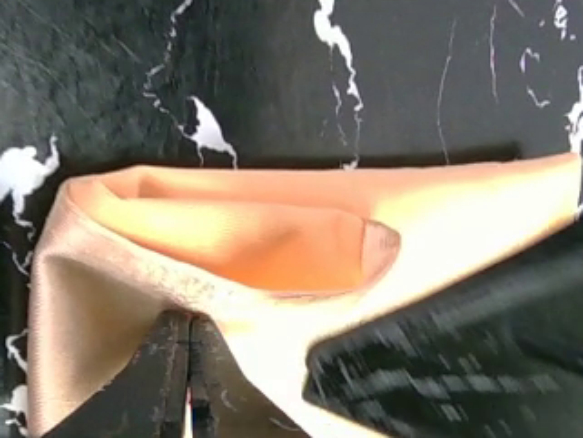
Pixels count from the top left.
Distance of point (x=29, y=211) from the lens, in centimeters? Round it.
~13 cm
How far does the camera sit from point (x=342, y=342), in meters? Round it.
~0.12 m
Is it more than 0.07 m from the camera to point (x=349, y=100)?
Yes
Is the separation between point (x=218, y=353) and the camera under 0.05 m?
No
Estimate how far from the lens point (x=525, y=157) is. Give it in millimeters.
~228 mm
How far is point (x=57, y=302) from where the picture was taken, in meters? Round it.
~0.13 m
